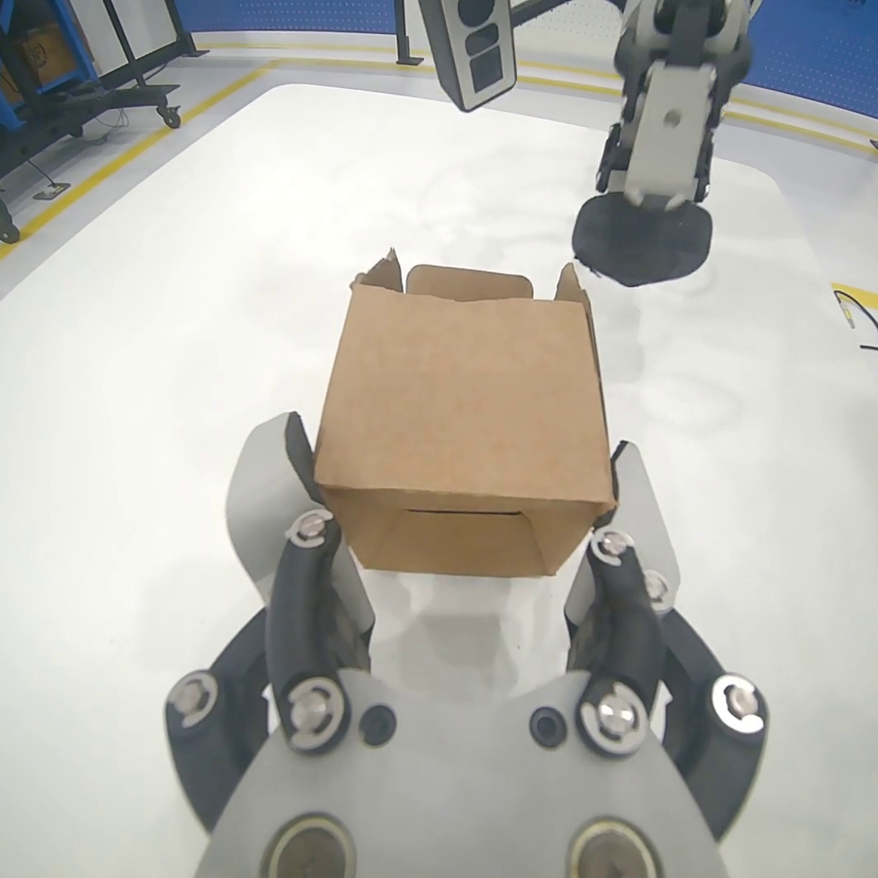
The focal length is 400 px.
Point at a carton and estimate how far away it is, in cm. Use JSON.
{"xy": [466, 385], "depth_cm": 11.3}
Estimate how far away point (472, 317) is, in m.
0.130
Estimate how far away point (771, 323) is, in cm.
27.8
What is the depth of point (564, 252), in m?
0.304
